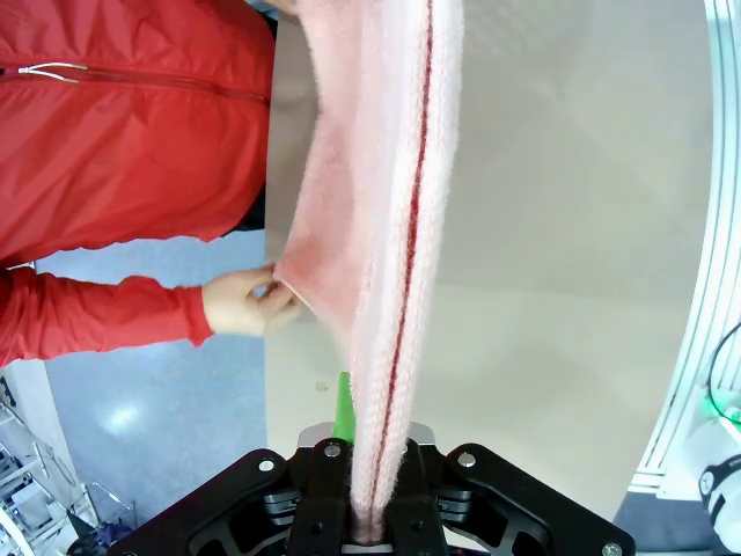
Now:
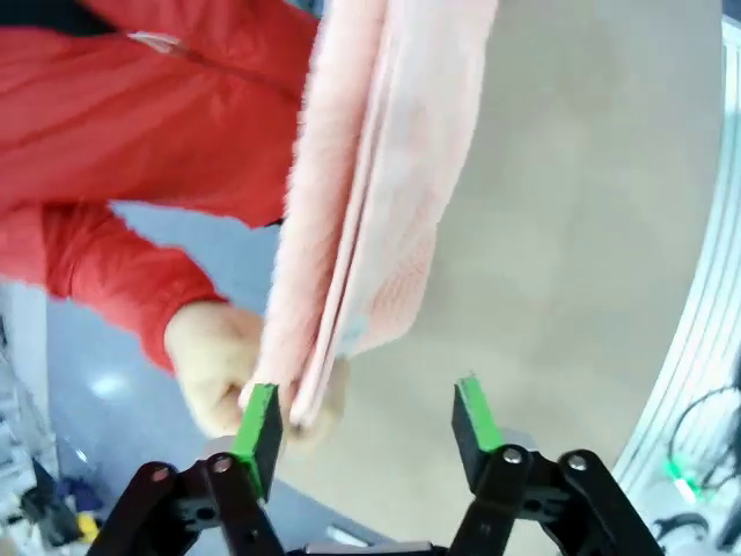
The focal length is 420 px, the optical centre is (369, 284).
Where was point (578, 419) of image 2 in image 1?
[612, 387]
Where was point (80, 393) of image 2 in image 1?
[97, 436]
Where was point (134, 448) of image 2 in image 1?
[163, 478]
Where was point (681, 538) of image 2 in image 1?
[737, 484]
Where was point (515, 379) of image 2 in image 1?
[536, 357]
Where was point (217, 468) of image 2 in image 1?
on the gripper
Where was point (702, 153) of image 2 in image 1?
[696, 66]
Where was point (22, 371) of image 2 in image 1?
[37, 427]
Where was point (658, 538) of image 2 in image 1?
[712, 487]
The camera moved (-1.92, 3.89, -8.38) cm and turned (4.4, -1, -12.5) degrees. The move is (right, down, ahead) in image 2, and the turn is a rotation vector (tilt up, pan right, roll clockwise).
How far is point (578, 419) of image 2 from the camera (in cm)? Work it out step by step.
Same point in image 1: (612, 387)
Lens distortion: too large to triangulate
Estimated depth ≈ 54.6 cm
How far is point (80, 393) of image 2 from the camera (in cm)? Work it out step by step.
Same point in image 1: (97, 436)
Lens distortion: too large to triangulate
Estimated depth ≈ 258.2 cm
